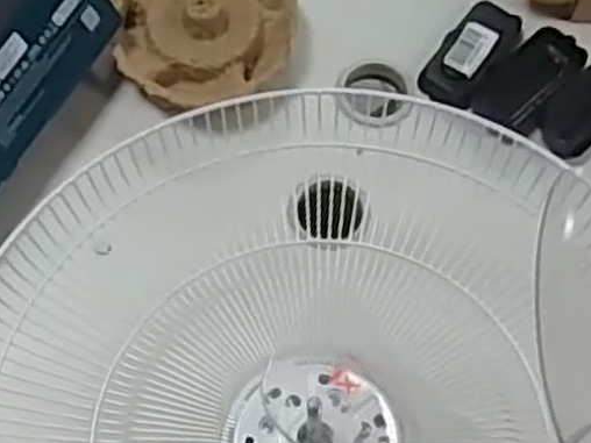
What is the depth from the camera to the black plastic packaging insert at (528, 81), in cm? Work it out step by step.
Opposite edges: (563, 33), (493, 121)
Real size parallel to the image plane ≈ 10.0 cm
Size in pixels = √((563 − 493)² + (121 − 33)²) = 112 px
Focal length ≈ 870 px
Distance from the camera = focal length × real size ÷ size in pixels = 870 × 10.0 ÷ 112 = 77.7 cm
